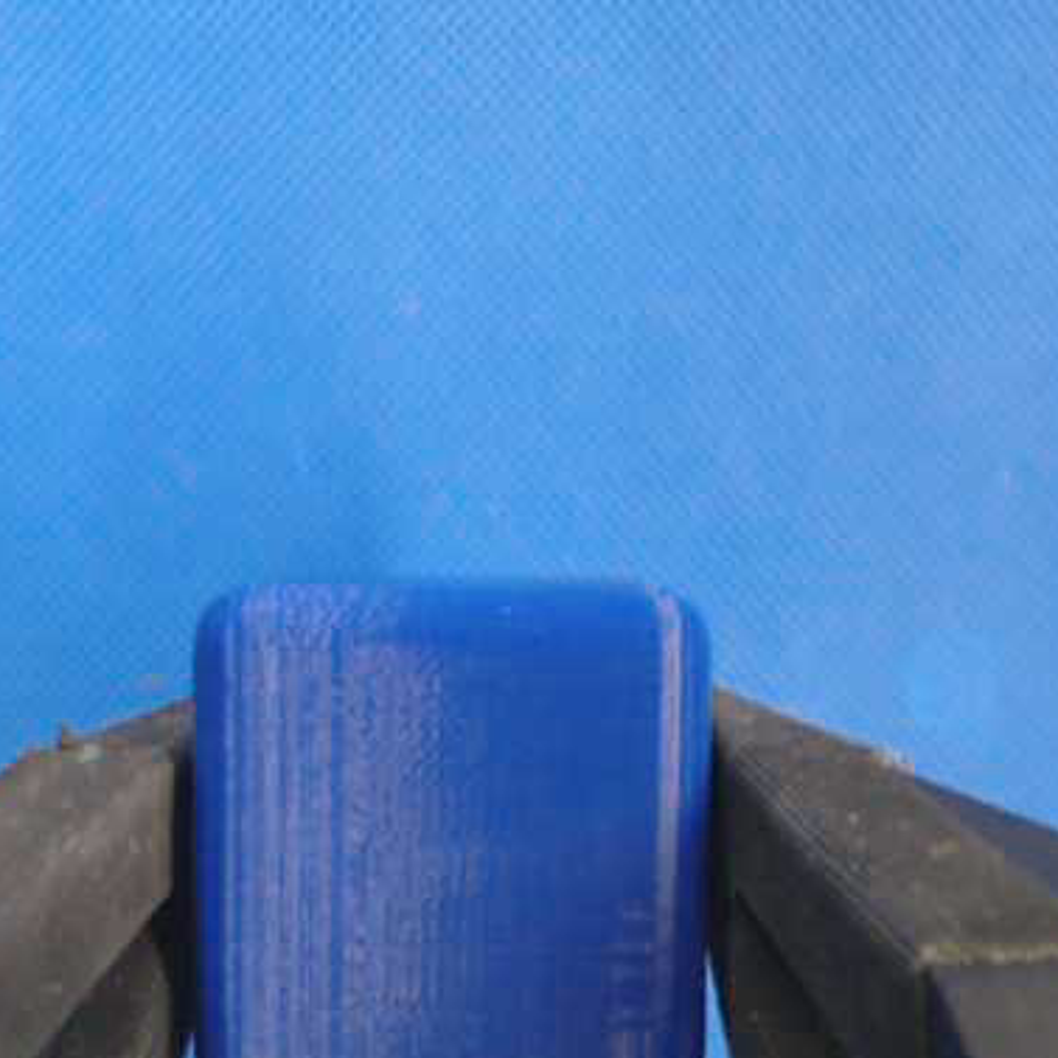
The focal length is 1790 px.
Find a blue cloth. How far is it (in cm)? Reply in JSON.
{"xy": [919, 335], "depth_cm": 20.6}
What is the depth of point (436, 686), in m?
0.129
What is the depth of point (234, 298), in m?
0.206
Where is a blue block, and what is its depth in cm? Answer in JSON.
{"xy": [456, 773], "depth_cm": 12.9}
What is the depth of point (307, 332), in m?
0.207
